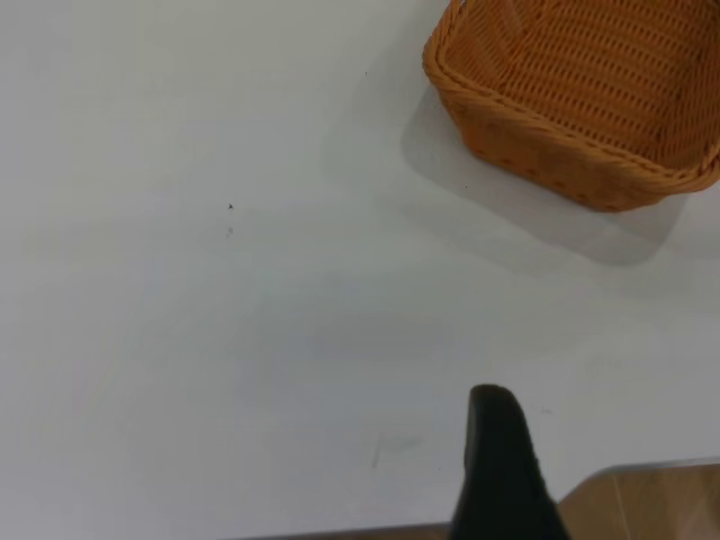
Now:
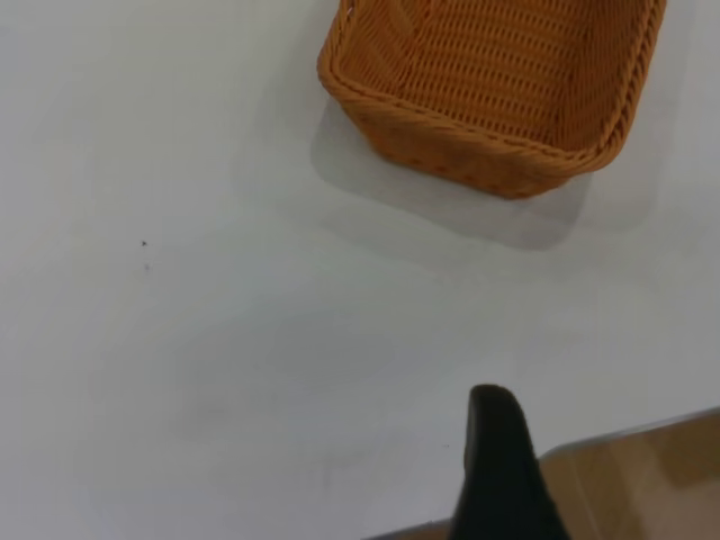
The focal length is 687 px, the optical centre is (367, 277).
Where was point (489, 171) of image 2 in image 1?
[582, 179]
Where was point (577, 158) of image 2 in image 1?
[677, 176]
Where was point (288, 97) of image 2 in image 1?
[387, 84]
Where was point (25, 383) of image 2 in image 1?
[105, 323]
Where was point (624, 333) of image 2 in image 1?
[699, 364]
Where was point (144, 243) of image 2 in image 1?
[230, 207]
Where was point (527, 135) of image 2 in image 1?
[625, 148]
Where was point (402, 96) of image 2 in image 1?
[502, 93]
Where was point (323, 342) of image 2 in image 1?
[389, 327]
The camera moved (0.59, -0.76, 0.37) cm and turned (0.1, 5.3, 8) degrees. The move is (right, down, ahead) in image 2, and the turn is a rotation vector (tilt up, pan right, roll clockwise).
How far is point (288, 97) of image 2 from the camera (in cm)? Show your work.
Same point in image 1: (387, 84)
Lens distortion: small
Without the rotation = (387, 84) rotated by (-0.1, -5.3, -8) degrees = (297, 88)
Disparity in x = 297 - 288 = 9 px, too small to triangulate
Estimated depth ~ 51.1 cm
